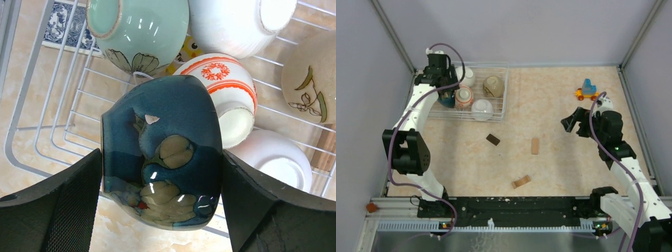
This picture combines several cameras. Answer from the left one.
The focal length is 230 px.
I need to know if the white bowl at pixel (234, 23) is closer than 31 cm to the camera. Write 1 for yes and 0 for no.
1
The pale-green bowl at pixel (139, 27) is how far from the camera? (in centimeters)
21.3
Which one is deeper in the image, point (33, 178) or point (214, 80)?
point (33, 178)
Is it the blue-and-white tile at pixel (66, 27) or the tan bowl at pixel (334, 73) that's farther from the camera?
blue-and-white tile
Is the dark blue painted bowl at pixel (160, 152) or is the orange-red patterned bowl at pixel (224, 94) the farther one from the camera?
orange-red patterned bowl
Let me know how far beyond point (195, 128) point (44, 135) sits along the viewing direction. (in centimeters)
20.7
